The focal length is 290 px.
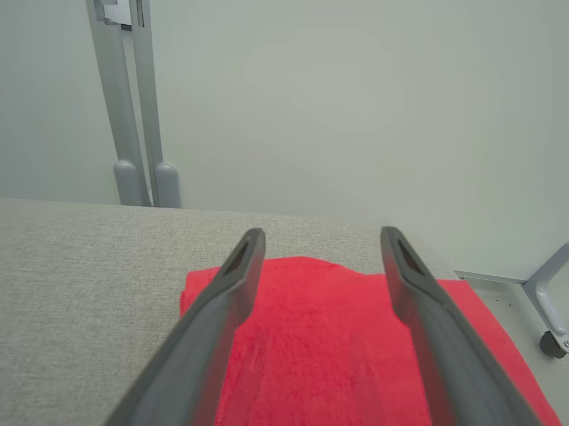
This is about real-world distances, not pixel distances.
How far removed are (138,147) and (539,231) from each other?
0.985m

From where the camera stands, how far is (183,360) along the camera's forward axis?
6.4 cm

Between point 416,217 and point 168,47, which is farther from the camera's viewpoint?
point 416,217

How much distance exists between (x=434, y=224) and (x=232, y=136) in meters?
0.532

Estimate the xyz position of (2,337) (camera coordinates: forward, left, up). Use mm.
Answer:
(185, 172, -76)

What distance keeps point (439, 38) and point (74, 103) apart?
0.614 meters

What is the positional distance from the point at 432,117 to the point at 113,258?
567mm

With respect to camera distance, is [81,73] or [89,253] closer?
[89,253]

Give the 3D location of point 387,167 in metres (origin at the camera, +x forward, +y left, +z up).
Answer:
(0.613, -0.221, 0.100)

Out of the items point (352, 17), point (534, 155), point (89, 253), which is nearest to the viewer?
point (89, 253)

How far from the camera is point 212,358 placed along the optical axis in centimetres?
6.9

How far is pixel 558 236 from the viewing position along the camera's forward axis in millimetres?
732

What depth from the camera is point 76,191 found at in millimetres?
606

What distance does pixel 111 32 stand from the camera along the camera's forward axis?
44.1 cm

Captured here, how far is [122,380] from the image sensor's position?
0.581ft

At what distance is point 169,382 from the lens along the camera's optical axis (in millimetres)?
60

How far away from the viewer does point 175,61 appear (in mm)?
471
